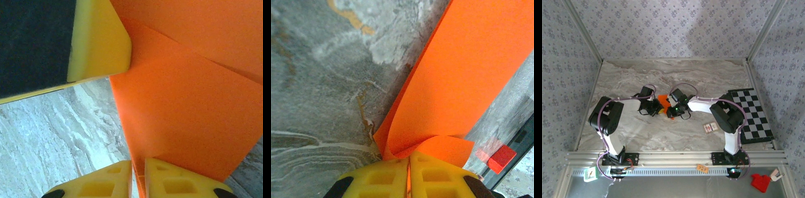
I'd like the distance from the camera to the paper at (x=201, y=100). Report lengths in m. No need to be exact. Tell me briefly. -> Roughly 0.08 m from the viewpoint.
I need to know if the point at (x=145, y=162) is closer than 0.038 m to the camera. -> no
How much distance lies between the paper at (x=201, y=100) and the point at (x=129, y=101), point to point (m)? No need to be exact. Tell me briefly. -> Straight line: 0.03 m.
